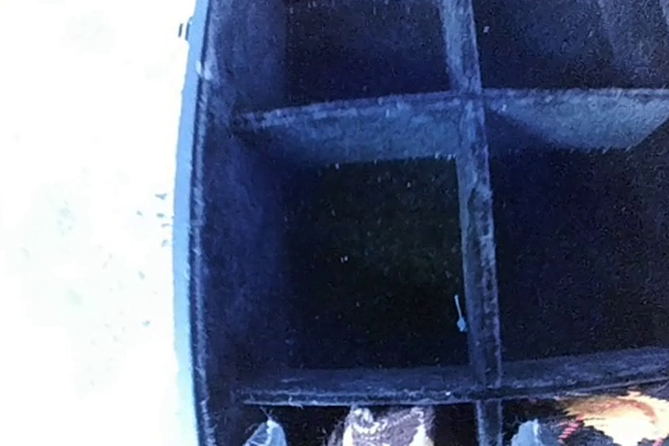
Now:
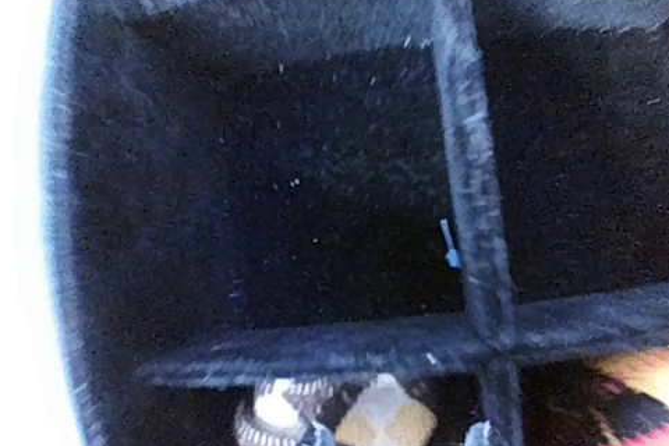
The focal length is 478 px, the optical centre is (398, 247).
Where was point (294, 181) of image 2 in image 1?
[344, 258]
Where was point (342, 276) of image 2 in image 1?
[376, 333]
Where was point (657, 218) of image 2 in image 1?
[618, 300]
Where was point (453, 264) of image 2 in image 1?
[462, 329]
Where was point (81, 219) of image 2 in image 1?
[207, 283]
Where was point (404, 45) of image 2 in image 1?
[435, 157]
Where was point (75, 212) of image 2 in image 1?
[204, 277]
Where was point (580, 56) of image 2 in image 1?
[568, 172]
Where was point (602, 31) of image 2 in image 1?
[589, 151]
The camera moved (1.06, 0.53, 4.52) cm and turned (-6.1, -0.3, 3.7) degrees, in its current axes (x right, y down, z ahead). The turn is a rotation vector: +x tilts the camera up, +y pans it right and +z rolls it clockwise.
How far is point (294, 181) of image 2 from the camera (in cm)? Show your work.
Same point in image 1: (344, 258)
Lens distortion: small
Without the rotation = (344, 258) rotated by (6.1, 0.3, -3.7) degrees = (346, 210)
Shift in x = 346 - 294 = 52 px
Pixels from centre = 346 - 398 = -52 px
Depth = (focal length · move right - pixels from centre · move ahead) / shift = (478 · 1.06 - (-52) · 4.52) / 52 = (506.68 - (-235.04)) / 52 = 741.72 / 52 = 14.3 cm
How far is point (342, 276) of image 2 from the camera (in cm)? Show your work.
Same point in image 1: (376, 333)
Lens distortion: small
Without the rotation = (376, 333) rotated by (6.1, 0.3, -3.7) degrees = (383, 282)
Shift in x = 383 - 342 = 41 px
Pixels from centre = 383 - 398 = -15 px
Depth = (focal length · move right - pixels from centre · move ahead) / shift = (478 · 1.06 - (-15) · 4.52) / 41 = (506.68 - (-67.8)) / 41 = 574.48 / 41 = 14.0 cm
